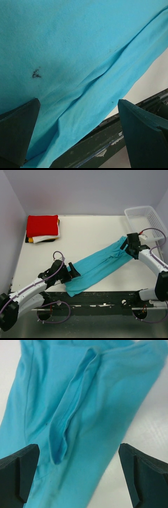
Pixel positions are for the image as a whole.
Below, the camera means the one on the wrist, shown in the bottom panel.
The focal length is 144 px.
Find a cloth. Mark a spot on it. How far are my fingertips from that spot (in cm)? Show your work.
Where the fingertips would meet: at (78, 447), depth ≈ 14.9 cm
Cloth: at (76, 420), depth ≈ 21.6 cm
Ahead = object depth - fingertip depth = 21.6 - 14.9 = 6.7 cm
Right of the fingertips ≈ -0.6 cm
Down from the fingertips ≈ -3.1 cm
Distance = sqrt(ahead^2 + right^2 + down^2) = sqrt(6.7^2 + (-0.6)^2 + (-3.1)^2) = 7.4 cm
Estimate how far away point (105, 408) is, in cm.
20.8
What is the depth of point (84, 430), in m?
0.220
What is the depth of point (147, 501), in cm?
8.6
